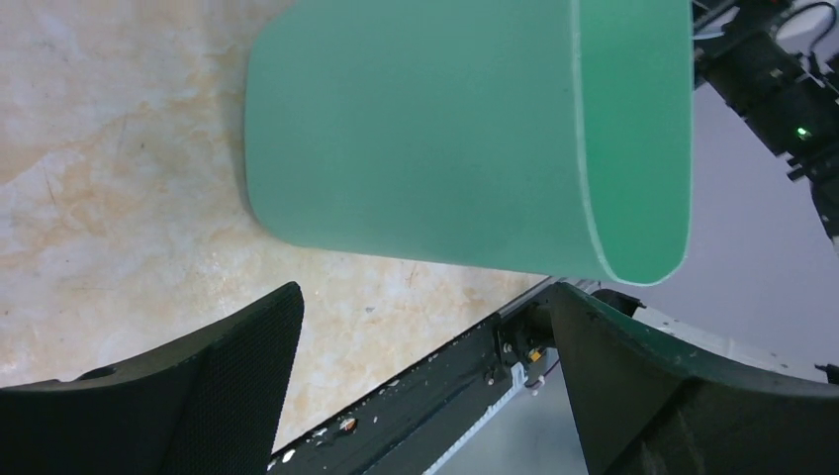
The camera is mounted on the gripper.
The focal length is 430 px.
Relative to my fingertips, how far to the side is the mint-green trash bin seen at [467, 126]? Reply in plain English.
About 0.6 in right, I think.

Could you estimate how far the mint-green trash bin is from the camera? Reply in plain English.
Depth: 6.7 in.

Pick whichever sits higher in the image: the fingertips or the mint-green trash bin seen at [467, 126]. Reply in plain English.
In the image, the mint-green trash bin seen at [467, 126] appears higher than the fingertips.

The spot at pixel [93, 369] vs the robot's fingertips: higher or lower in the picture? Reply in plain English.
In the picture, the spot at pixel [93, 369] appears lower than the robot's fingertips.

